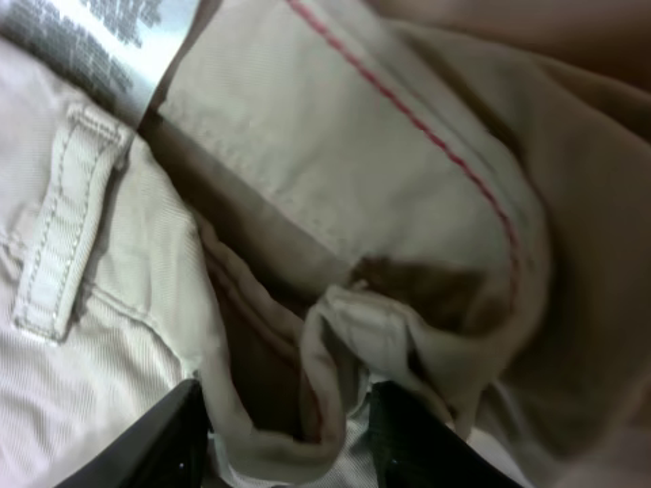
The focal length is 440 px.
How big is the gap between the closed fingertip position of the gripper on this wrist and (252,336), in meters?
0.018

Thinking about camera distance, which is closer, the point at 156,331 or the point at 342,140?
the point at 342,140

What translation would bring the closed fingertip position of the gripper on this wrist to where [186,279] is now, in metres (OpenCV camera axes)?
(-0.024, -0.026, 0.006)

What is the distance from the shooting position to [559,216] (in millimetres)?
86

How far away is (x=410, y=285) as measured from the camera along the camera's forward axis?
95 millimetres

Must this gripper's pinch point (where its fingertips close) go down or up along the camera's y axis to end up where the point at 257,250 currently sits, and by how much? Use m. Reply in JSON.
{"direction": "up", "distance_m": 0.033}

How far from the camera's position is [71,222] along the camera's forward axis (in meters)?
0.111

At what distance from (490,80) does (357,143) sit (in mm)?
27

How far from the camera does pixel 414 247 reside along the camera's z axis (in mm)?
94

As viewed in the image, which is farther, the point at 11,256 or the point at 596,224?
the point at 11,256

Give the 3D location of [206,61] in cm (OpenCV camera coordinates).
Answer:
(-2.7, -4.1, 9.6)

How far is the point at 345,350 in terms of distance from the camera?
93 millimetres

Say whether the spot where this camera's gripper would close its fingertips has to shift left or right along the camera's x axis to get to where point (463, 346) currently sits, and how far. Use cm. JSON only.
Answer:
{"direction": "right", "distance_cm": 3.4}

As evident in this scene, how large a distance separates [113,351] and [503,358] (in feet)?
0.322

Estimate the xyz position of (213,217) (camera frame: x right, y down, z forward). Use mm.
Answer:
(-27, -6, 106)

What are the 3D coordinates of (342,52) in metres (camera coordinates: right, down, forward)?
(0.003, -0.038, 0.088)

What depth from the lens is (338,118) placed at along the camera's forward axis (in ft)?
0.299

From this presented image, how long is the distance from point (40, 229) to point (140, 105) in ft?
0.149

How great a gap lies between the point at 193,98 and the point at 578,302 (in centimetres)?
9.1

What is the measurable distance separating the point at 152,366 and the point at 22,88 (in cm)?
8.2

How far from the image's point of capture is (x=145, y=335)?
0.114 m

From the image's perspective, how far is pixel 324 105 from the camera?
0.300 ft

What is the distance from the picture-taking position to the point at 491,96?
84mm

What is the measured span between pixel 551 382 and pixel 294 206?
0.208ft

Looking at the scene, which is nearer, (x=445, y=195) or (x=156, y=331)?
(x=445, y=195)
